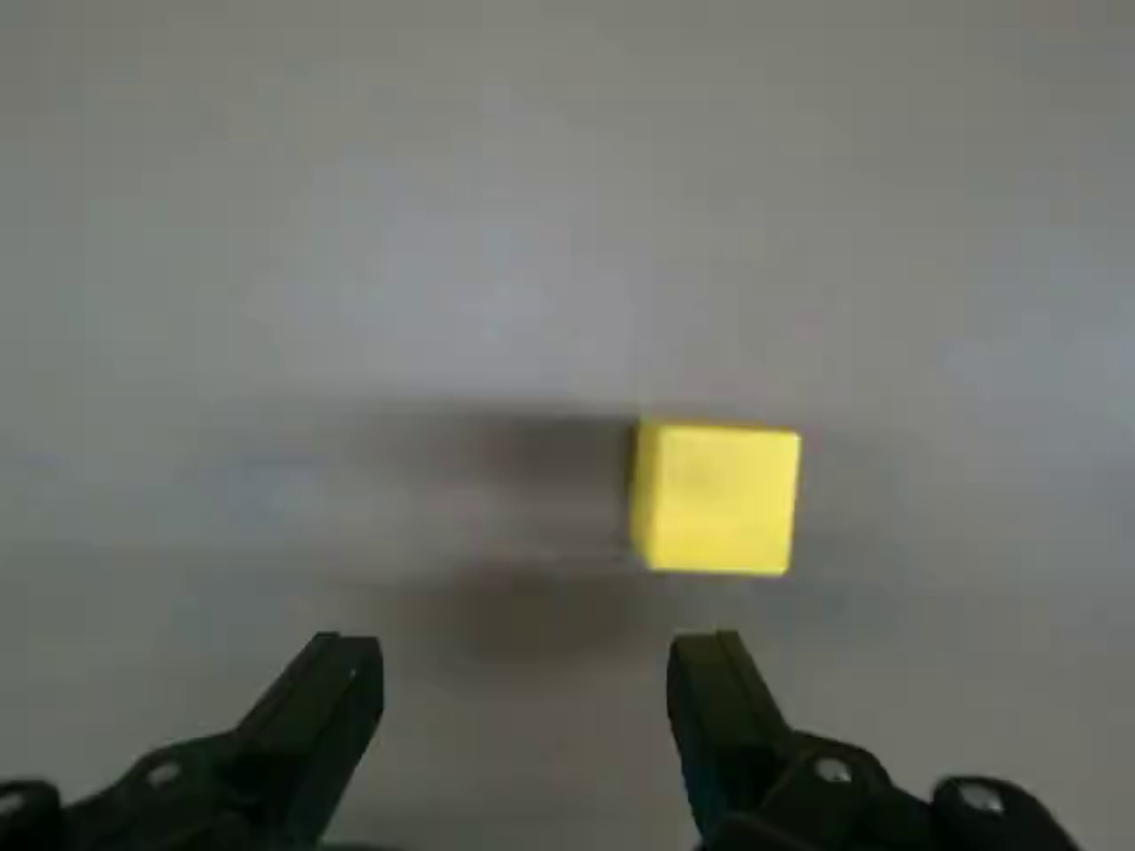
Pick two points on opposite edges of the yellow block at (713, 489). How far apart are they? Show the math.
Physical span ≈ 5.0 cm
Edges: (707, 572), (719, 424)
Apparent span = √((719 - 707)² + (572 - 424)²) = 148 px
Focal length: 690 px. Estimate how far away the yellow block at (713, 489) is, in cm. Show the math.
Distance = focal length · physical span / apparent span = 690 · 5.0 / 148 = 23.3 cm
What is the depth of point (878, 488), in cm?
28.4
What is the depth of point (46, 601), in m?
0.262
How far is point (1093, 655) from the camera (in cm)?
29.8
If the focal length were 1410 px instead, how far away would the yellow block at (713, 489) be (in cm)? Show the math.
Distance = focal length · physical span / apparent span = 1410 · 5.0 / 148 = 47.6 cm
